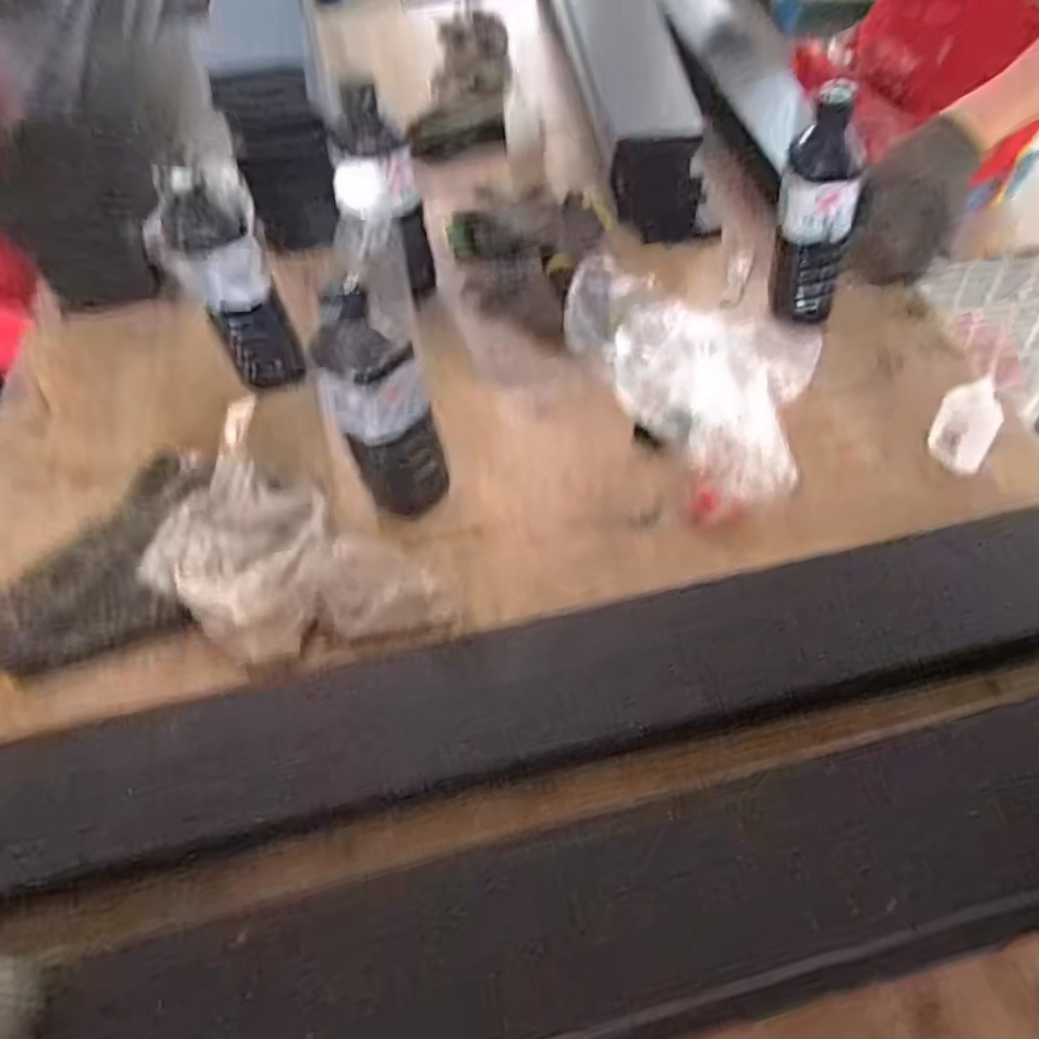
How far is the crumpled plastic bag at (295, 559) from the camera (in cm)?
57.7
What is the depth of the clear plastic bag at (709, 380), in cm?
67.2
